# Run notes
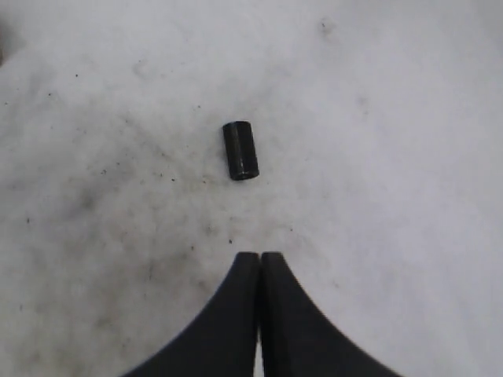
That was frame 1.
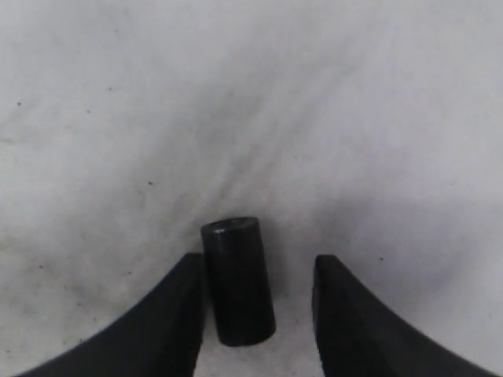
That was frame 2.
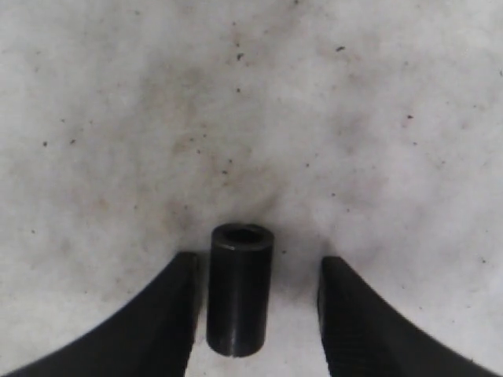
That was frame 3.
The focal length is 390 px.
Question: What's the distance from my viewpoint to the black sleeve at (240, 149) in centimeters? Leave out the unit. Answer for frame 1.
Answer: 22.2

